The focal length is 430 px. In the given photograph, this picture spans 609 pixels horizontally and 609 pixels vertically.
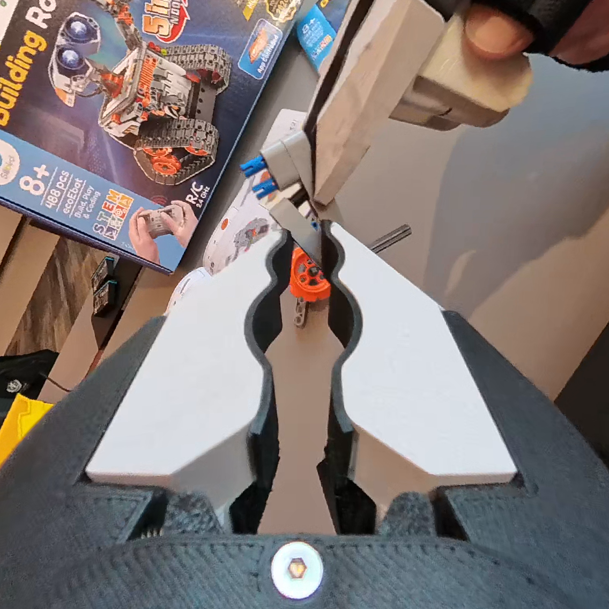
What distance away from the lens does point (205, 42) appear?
402mm

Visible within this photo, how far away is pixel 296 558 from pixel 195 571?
0.012m

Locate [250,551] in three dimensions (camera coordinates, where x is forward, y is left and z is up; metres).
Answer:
(0.055, 0.006, -0.029)

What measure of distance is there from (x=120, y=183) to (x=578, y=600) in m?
0.459

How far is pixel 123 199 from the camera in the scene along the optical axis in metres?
0.431

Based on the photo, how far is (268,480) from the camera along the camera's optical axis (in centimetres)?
30.2

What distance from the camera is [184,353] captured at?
8.7 centimetres

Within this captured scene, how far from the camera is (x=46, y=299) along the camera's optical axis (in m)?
4.149

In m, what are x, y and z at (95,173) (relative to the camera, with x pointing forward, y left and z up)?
(0.419, 0.206, 0.131)

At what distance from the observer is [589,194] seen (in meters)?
0.199

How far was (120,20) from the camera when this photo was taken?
1.260ft

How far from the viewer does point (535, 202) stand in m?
0.218

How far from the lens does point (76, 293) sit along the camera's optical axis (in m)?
3.486

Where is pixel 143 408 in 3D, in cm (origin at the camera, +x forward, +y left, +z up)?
(7.6, 2.8, -1.7)
